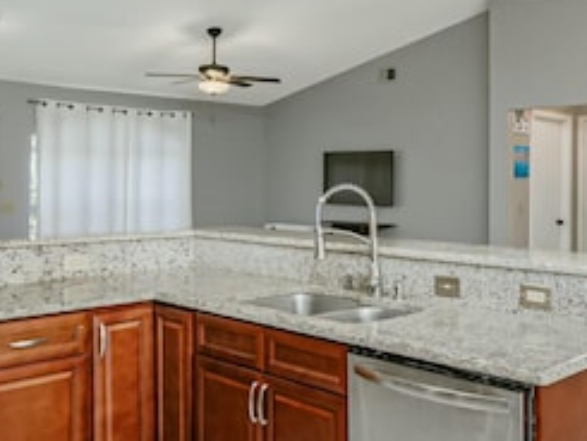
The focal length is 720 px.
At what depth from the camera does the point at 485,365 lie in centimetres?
181

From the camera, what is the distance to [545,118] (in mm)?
6771

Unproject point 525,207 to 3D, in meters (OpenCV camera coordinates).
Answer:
(2.19, -0.13, 6.62)

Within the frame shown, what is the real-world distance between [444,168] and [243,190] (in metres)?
2.94

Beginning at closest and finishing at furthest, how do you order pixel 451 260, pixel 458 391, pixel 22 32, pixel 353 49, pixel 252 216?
pixel 458 391 < pixel 451 260 < pixel 22 32 < pixel 353 49 < pixel 252 216

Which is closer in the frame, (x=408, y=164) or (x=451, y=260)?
(x=451, y=260)

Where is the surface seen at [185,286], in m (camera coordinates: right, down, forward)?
(-0.43, 0.26, 3.08)

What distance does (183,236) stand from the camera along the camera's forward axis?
3.82 m

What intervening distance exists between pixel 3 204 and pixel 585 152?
5902 mm

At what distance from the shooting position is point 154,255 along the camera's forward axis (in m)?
3.70

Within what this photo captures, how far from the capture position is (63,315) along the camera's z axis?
2.71m

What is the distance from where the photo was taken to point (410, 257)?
108 inches

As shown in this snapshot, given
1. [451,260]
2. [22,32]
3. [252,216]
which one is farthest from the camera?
[252,216]

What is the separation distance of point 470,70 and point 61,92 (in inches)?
167

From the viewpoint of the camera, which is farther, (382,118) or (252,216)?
(252,216)

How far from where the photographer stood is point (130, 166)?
824 centimetres

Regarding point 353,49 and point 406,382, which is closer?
point 406,382

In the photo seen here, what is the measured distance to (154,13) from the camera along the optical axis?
19.8 ft

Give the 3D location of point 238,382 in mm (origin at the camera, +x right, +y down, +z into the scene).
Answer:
(-180, 553, 2579)

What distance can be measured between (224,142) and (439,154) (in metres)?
2.91

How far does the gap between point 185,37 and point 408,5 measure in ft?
6.86

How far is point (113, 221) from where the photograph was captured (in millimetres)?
8151

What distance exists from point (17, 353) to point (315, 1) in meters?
4.47
